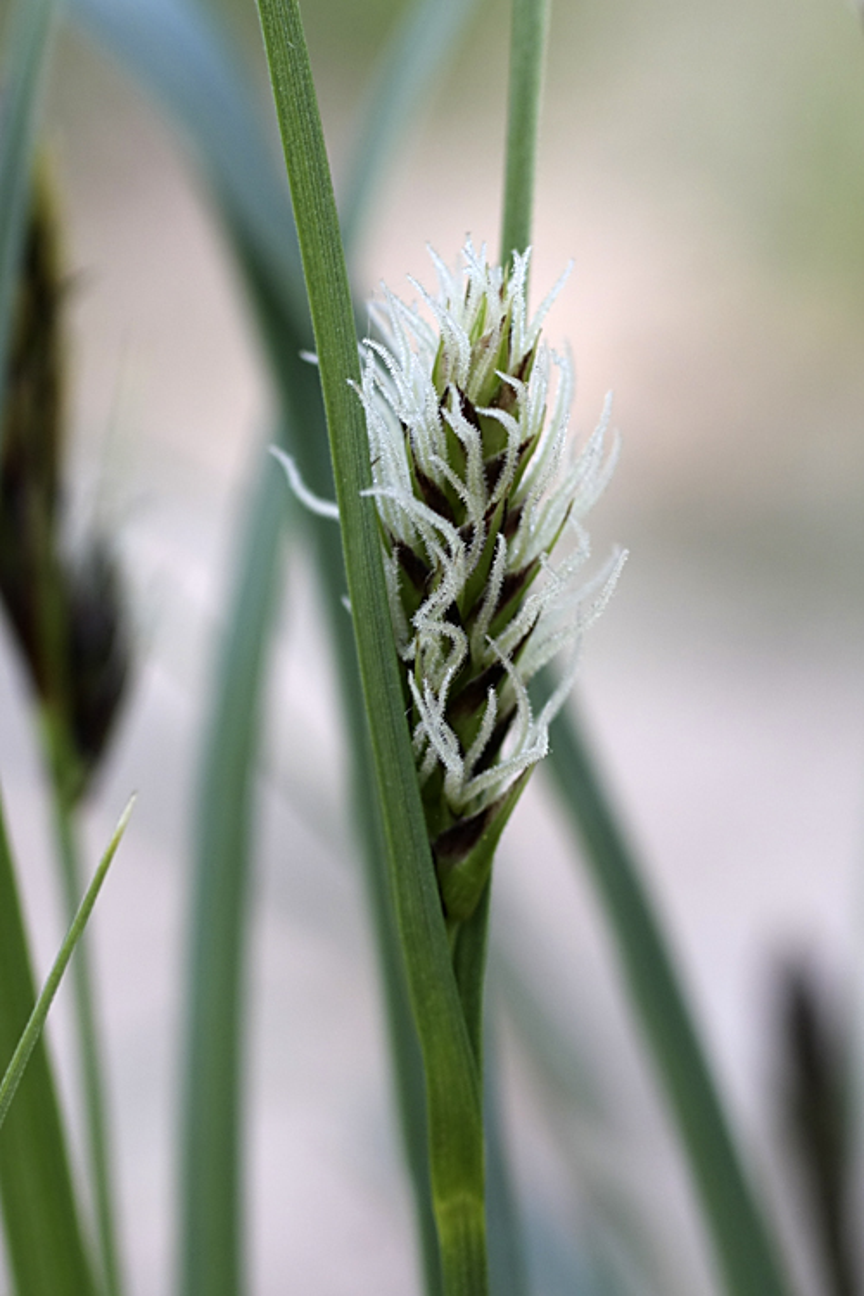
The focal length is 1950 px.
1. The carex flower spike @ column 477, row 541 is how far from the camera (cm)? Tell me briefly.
About 5cm from the camera.
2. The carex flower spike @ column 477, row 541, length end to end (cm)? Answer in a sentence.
It comes to about 2cm.
